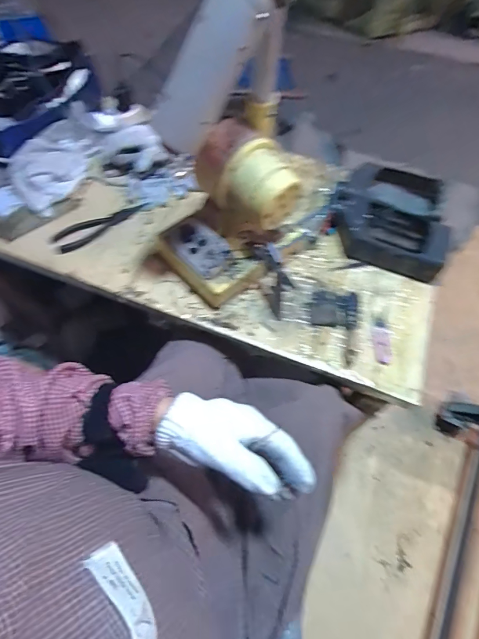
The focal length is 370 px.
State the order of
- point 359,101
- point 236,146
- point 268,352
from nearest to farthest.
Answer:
point 236,146, point 268,352, point 359,101

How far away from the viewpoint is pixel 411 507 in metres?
0.970

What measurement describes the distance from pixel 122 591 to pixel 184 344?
475mm

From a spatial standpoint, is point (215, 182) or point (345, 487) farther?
point (345, 487)

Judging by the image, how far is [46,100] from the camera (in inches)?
29.91

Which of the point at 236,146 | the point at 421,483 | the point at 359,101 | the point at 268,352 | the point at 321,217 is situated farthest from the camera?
the point at 359,101

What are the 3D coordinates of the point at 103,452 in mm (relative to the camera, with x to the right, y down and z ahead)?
(-136, 133, 371)

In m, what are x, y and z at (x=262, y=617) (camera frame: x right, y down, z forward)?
(0.027, 0.349, 0.435)

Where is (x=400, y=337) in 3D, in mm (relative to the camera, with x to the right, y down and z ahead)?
(279, 32, 644)

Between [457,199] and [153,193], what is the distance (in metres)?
1.195

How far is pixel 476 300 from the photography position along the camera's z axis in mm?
1289

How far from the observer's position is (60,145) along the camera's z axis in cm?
75.6

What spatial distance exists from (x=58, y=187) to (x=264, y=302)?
1.545 ft

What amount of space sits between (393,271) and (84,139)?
0.685m

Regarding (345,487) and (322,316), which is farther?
(345,487)

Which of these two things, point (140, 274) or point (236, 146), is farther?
point (140, 274)

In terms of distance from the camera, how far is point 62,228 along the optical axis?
708 mm

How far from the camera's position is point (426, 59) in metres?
1.914

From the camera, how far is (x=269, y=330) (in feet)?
2.091

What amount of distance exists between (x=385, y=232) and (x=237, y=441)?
0.583m

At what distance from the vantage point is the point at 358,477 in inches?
39.83

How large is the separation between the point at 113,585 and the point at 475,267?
4.880 feet

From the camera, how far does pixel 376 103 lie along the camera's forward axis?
69.33 inches
